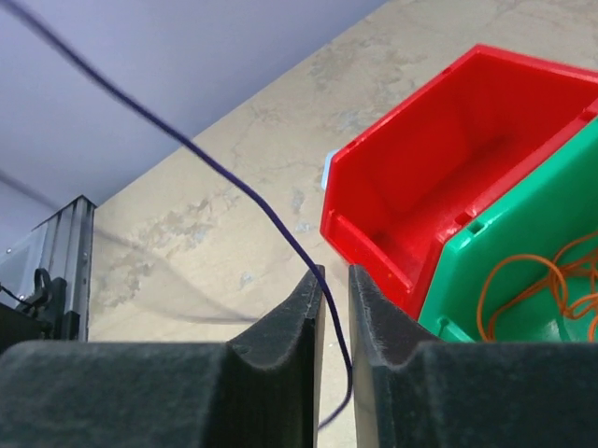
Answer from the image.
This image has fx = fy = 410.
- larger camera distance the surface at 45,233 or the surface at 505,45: surface at 45,233
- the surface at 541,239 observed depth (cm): 20.5
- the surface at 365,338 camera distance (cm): 7.9
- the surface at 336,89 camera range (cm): 51.7
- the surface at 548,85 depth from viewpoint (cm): 24.2
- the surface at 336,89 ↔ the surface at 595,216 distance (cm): 36.6
